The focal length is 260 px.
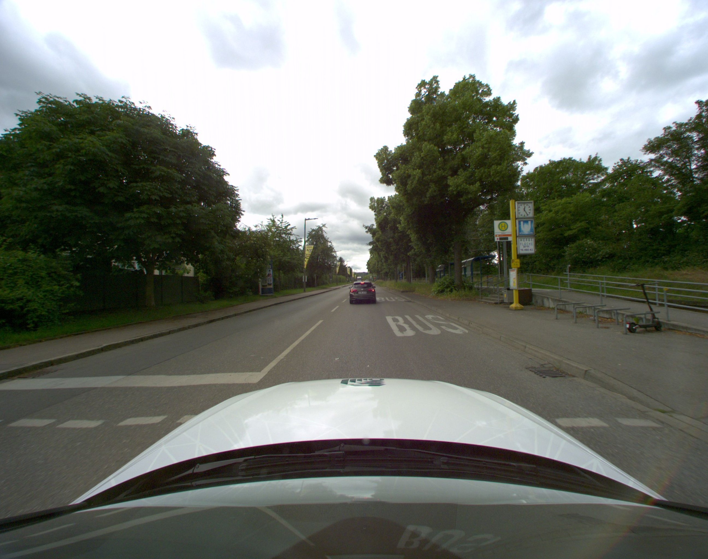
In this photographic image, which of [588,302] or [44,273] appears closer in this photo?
[44,273]

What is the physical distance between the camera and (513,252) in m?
11.6

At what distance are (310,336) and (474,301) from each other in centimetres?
1165

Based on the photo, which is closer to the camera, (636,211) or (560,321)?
(560,321)

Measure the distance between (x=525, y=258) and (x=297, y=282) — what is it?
36.1 meters

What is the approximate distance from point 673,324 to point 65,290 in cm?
1822

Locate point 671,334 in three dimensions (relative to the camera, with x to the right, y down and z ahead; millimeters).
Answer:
(7578, 1363, 6420)

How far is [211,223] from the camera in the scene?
1238cm

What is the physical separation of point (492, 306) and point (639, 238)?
1908 centimetres

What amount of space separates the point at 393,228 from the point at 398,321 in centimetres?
1955

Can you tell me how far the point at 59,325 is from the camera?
28.3 feet

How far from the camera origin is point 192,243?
1310cm

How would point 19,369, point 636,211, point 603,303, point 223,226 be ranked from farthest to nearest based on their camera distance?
1. point 636,211
2. point 223,226
3. point 603,303
4. point 19,369

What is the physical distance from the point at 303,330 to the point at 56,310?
808 cm

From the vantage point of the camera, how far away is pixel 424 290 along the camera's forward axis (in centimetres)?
2403

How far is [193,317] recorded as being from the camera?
39.8 feet

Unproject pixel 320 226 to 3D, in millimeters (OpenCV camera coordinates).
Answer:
(-8403, -11016, 58086)

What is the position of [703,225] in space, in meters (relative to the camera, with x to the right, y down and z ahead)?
(21.13, -3.17, 16.26)

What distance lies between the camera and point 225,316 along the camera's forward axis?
12599mm

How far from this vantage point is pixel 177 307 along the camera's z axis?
1497 centimetres

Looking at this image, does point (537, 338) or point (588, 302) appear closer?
point (537, 338)

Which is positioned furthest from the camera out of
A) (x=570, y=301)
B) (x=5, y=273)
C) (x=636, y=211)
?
(x=636, y=211)

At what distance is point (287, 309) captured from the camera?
52.0ft
